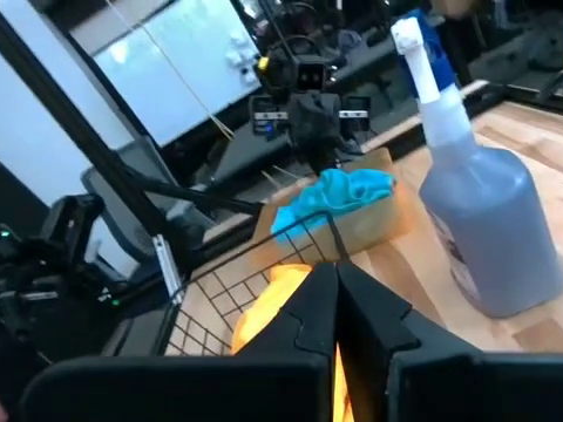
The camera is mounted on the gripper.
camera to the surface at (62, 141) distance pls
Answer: 286.7 centimetres
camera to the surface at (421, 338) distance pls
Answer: 6.3 centimetres
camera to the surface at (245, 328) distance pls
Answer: 32.2 centimetres
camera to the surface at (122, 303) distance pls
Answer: 89.6 centimetres
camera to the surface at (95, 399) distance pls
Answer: 3.6 centimetres
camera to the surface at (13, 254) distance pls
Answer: 72.7 centimetres
